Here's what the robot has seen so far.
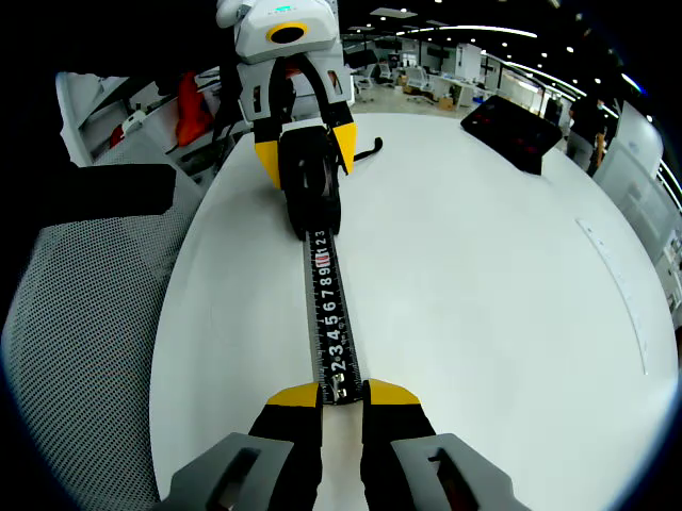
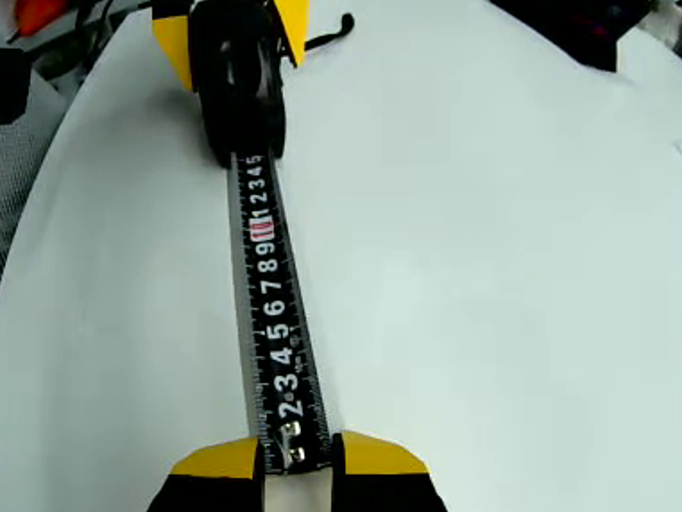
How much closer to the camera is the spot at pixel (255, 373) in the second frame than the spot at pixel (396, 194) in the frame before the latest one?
10.2 cm
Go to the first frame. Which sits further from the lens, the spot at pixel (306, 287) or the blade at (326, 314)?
the spot at pixel (306, 287)
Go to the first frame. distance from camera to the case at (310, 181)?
16.6 cm
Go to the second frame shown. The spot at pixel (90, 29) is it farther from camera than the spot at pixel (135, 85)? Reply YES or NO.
YES
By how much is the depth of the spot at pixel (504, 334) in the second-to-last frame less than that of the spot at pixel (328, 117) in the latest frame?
9.8 cm
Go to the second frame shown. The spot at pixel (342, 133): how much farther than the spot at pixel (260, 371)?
9.2 cm
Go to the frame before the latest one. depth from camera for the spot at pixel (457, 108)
281.9 cm
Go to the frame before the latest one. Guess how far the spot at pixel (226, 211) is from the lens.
23.9 cm
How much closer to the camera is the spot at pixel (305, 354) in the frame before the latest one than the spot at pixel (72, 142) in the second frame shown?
8.3 cm
